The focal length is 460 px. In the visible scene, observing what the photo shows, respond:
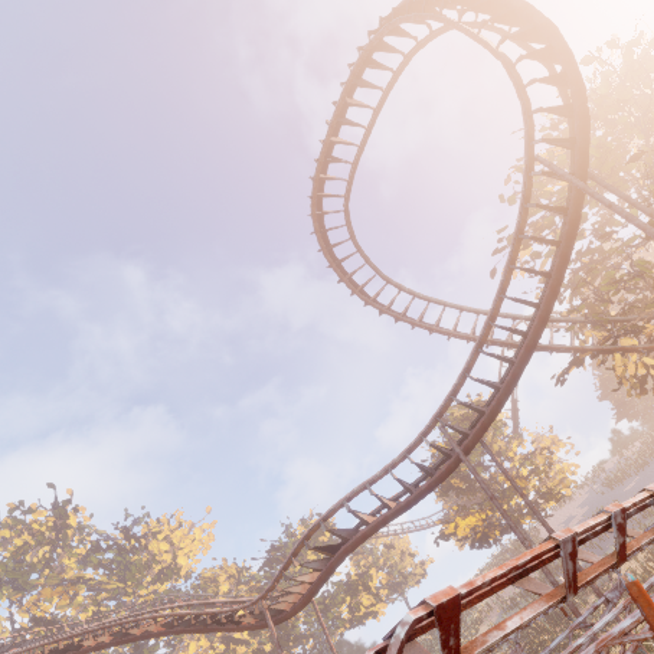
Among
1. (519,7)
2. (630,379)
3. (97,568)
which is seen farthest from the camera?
(97,568)

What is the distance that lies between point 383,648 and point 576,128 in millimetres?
14136

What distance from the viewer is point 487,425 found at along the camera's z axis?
1348 centimetres

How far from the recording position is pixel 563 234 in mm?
12392

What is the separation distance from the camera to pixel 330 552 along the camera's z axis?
49.4ft

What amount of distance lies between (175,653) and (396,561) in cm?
2782

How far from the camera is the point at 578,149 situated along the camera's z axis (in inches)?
476

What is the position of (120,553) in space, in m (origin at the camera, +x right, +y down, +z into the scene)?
(-22.69, 25.48, 51.19)

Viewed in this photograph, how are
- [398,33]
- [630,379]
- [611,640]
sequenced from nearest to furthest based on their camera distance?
[611,640] → [398,33] → [630,379]

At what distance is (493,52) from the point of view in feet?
42.3

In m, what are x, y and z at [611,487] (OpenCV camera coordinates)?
(33.27, 18.83, 49.54)

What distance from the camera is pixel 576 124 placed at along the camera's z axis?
12.1 meters

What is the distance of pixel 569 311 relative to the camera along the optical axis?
17774 millimetres

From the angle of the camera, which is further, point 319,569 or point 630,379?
point 630,379

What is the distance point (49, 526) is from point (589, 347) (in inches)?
2568

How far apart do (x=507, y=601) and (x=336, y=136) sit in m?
44.4

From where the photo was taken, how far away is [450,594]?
999mm

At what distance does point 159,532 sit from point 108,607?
9.24m

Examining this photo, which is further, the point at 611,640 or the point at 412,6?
the point at 412,6

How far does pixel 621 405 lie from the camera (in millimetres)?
51613

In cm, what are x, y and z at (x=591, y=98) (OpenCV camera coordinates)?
(1170, -990, 2029)

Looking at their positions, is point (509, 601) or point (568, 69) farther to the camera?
point (509, 601)

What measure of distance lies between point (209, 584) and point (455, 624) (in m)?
65.2
